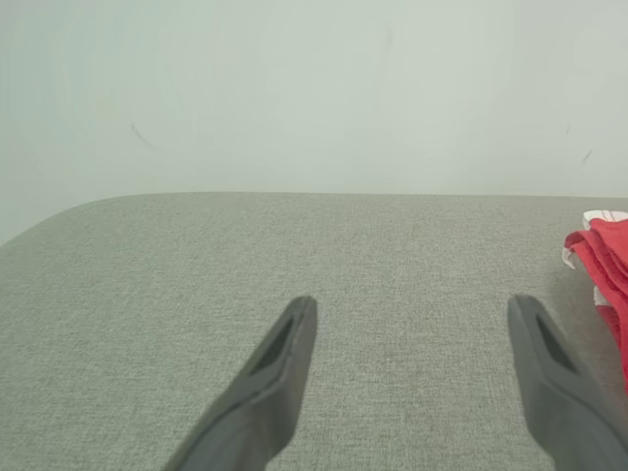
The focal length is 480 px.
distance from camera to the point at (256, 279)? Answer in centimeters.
33 centimeters
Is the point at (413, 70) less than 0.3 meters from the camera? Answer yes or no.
no
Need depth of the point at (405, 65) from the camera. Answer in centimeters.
58 centimeters
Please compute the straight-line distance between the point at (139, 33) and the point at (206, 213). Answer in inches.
11 inches
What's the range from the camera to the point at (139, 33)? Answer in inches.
24 inches
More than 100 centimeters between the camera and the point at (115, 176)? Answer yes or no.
no
